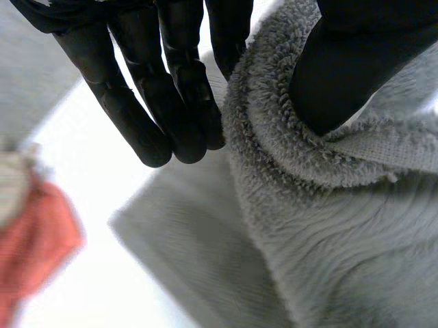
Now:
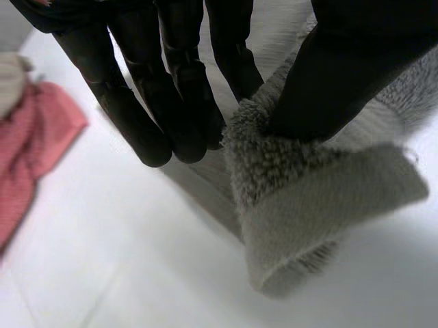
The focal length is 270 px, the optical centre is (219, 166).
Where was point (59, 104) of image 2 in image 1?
[57, 213]
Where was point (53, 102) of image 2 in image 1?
[51, 208]
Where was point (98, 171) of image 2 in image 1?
[85, 309]
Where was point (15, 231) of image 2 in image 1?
out of view
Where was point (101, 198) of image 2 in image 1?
out of view
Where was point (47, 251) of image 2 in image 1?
out of view
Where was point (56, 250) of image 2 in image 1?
out of view
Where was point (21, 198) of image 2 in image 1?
out of view
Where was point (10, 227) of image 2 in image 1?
out of view
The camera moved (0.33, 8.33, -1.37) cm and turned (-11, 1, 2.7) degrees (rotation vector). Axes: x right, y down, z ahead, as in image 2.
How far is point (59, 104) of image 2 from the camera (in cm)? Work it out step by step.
Match in image 1: (57, 213)
Lens distortion: small
Without the rotation = (57, 213) rotated by (11, -1, -2.7) degrees = (55, 169)
Shift in y = 169 - 104 = 65 px
Pixels from centre = 169 - 166 = 3 px
Depth = (focal length × move down - pixels from centre × move ahead) / shift = (270 × 8.33 - 3 × (-1.37)) / 65 = (2249.1 - (-4.11)) / 65 = 2253.21 / 65 = 34.7 cm
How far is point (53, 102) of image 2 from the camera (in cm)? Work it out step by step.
Match in image 1: (51, 208)
Lens distortion: small
Without the rotation = (51, 208) rotated by (11, -1, -2.7) degrees = (48, 164)
Shift in y = 164 - 102 = 62 px
Pixels from centre = 164 - 166 = -2 px
Depth = (focal length × move down - pixels from centre × move ahead) / shift = (270 × 8.33 - (-2) × (-1.37)) / 62 = (2249.1 - 2.74) / 62 = 2246.36 / 62 = 36.2 cm
